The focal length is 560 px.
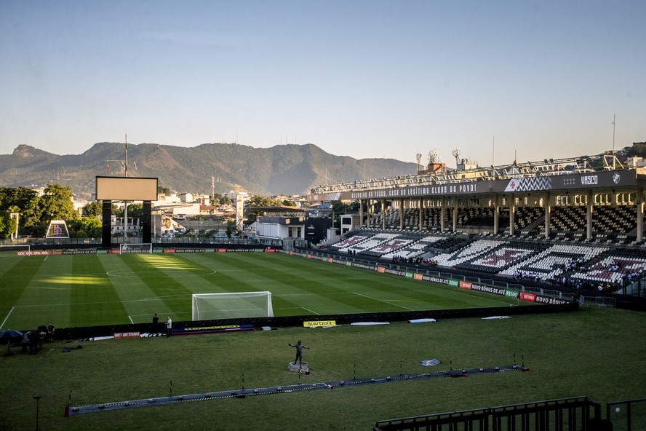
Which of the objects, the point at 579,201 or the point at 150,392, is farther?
the point at 579,201

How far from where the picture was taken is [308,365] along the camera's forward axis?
2108cm

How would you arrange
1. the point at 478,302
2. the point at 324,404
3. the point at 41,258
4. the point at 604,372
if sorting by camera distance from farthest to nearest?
the point at 41,258
the point at 478,302
the point at 604,372
the point at 324,404

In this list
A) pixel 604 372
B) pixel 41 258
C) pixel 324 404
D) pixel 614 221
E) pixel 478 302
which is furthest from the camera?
pixel 41 258

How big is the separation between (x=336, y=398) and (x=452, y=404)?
3492 mm

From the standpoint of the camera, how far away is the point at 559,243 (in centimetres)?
5238

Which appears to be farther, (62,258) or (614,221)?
(62,258)

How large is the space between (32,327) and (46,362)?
7.50m

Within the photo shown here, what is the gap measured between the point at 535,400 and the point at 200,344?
46.8 ft

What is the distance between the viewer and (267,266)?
60.6 m

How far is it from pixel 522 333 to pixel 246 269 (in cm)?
3493

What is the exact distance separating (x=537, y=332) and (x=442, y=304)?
375 inches

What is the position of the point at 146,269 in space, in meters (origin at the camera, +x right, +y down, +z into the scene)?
(-17.36, 5.33, 54.69)

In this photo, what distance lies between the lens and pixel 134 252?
75812 mm

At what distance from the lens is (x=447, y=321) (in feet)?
99.1

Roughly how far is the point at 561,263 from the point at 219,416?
130 feet

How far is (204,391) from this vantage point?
1788cm

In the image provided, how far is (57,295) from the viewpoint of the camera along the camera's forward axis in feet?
125

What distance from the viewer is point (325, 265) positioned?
62875mm

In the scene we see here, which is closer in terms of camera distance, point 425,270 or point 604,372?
point 604,372

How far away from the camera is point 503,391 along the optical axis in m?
17.8

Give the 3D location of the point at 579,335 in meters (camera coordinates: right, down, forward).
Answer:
(12.41, 5.79, 26.89)

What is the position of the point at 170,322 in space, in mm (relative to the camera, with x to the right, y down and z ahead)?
(-7189, 5061, 26219)
